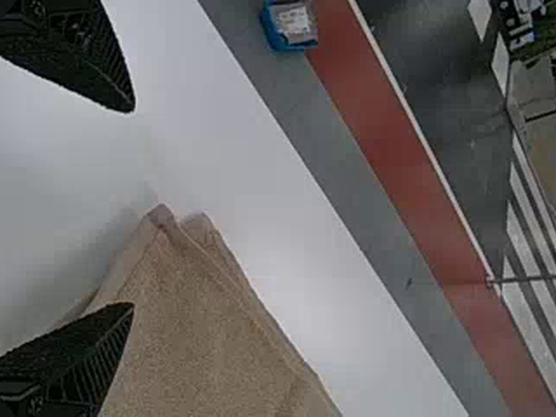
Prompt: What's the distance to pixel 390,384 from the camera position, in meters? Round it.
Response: Approximately 0.47 m

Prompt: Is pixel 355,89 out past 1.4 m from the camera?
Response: Yes

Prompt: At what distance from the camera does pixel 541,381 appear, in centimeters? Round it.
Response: Approximately 372 cm

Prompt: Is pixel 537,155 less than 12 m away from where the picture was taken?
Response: Yes

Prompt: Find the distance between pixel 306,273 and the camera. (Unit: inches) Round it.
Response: Approximately 16 in

